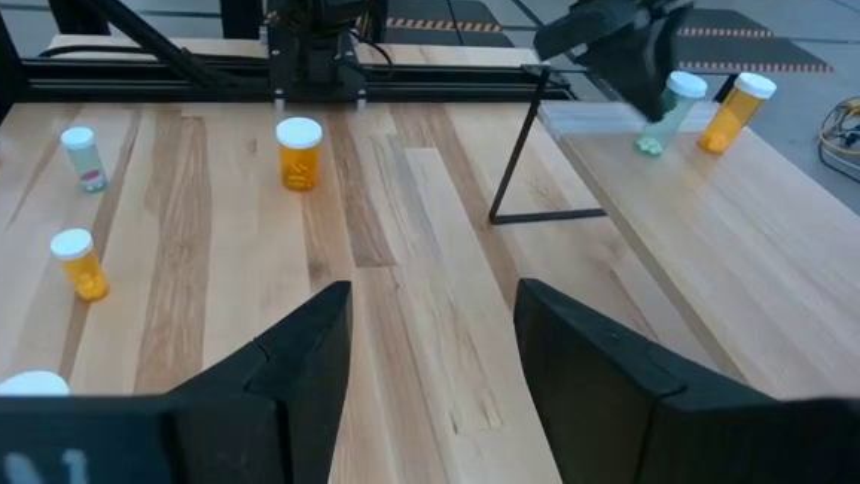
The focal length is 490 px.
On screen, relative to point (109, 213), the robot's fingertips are lower.
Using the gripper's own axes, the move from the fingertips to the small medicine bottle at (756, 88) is 26.5 cm to the right, 2.0 cm up and 27.9 cm forward.
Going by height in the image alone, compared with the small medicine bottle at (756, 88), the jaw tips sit lower.
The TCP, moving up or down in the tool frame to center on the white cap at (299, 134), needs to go 3.6 cm down.
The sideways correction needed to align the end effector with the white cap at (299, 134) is 10.3 cm to the left.
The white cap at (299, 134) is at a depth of 48.4 cm.
